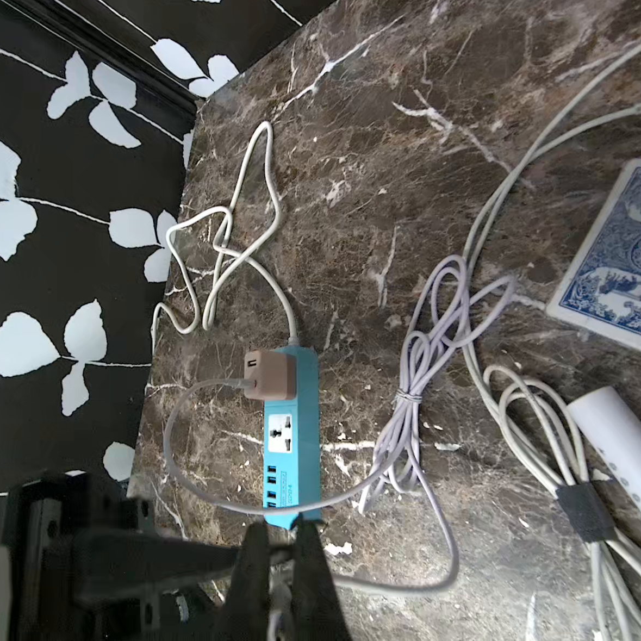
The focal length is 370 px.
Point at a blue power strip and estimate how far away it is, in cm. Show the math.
Position in the image: (292, 417)
Opposite edges: (265, 426), (318, 426)
Size in pixels = 318 - 265 = 53 px
Real size ≈ 5.5 cm
Distance = focal length * real size / size in pixels = 370 * 5.5 / 53 = 38.4 cm
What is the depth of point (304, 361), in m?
0.365
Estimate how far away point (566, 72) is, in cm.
25.3
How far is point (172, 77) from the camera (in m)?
0.693
